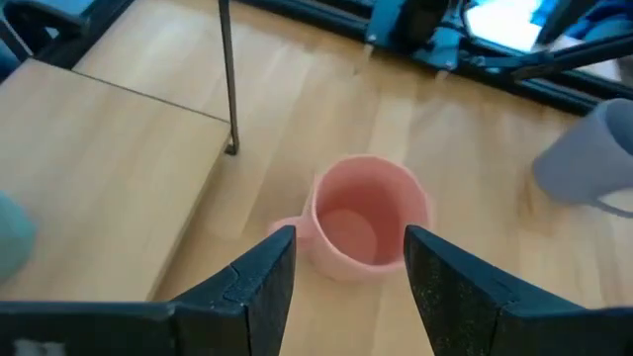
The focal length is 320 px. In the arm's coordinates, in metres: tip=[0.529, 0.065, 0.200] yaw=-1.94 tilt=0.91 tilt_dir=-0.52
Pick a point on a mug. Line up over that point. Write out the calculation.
Mug: at (368, 199)
Where the gripper would land: (291, 319)
Offset right in the picture ≈ 0.062 m
Offset up in the picture ≈ 0.096 m
Picture right, in the arm's axes = (cos(yaw), sin(yaw)) = (cos(-1.94), sin(-1.94)) = (-0.361, -0.933)
Picture up, in the arm's axes = (-sin(yaw), cos(yaw)) = (0.933, -0.361)
Move = offset right · picture right + offset up · picture up = 0.062 · (-0.361, -0.933) + 0.096 · (0.933, -0.361) = (0.067, -0.093) m
New position = tip + move = (0.529, 0.065) + (0.067, -0.093) = (0.596, -0.028) m
Distance to move = √(0.067² + (-0.093)²) = 0.115 m
Lined up already (within 0.02 m)? 0.115 ≥ 0.02, so no
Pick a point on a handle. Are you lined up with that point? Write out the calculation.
Handle: at (596, 203)
Where the gripper would land: (291, 319)
Offset right in the picture ≈ 0.330 m
Offset up in the picture ≈ 0.119 m
Picture right, in the arm's axes = (cos(yaw), sin(yaw)) = (cos(-1.94), sin(-1.94)) = (-0.361, -0.933)
Picture up, in the arm's axes = (-sin(yaw), cos(yaw)) = (0.933, -0.361)
Move = offset right · picture right + offset up · picture up = 0.330 · (-0.361, -0.933) + 0.119 · (0.933, -0.361) = (-0.008, -0.351) m
New position = tip + move = (0.529, 0.065) + (-0.008, -0.351) = (0.521, -0.286) m
Distance to move = √((-0.008)² + (-0.351)²) = 0.351 m
Lined up (within 0.02 m)? 0.351 ≥ 0.02, so no
